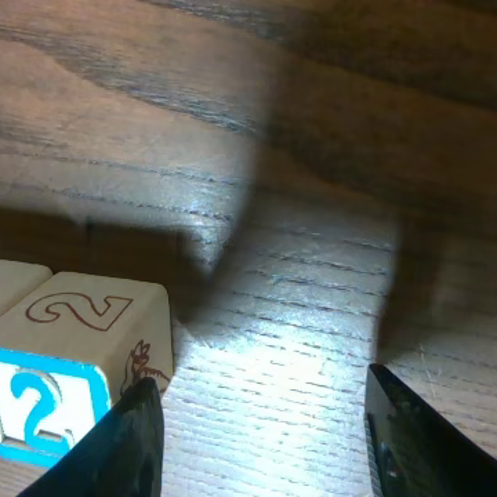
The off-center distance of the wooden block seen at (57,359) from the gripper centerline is 3.4 cm to the left.
